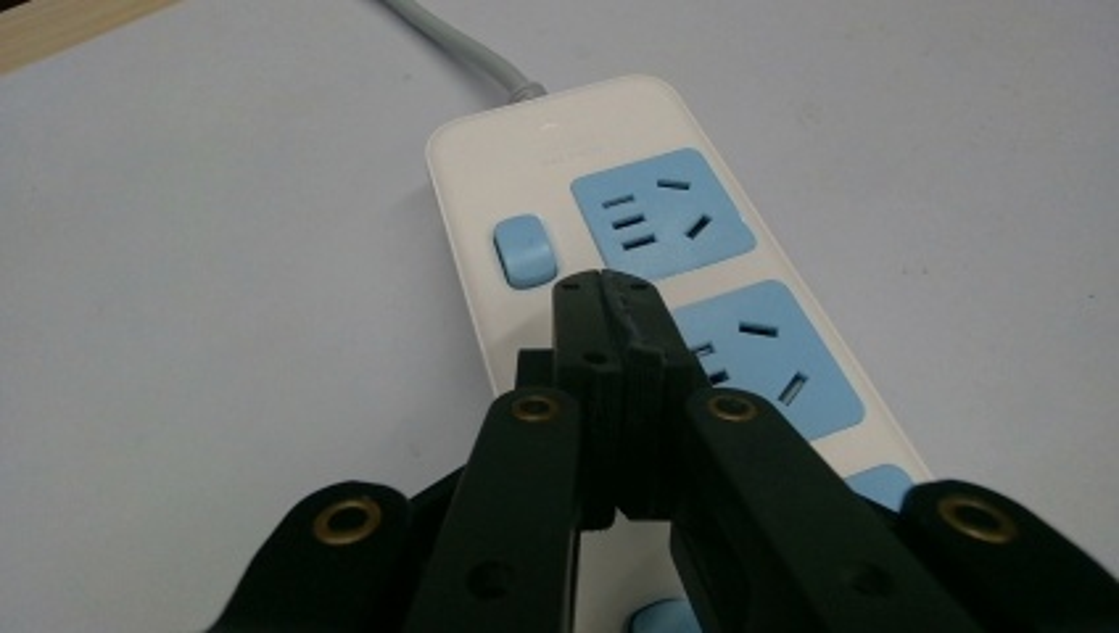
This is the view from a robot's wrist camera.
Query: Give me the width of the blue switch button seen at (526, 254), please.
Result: 11 mm
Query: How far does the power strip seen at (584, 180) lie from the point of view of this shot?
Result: 140 mm
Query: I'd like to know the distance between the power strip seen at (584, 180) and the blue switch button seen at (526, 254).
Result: 27 mm
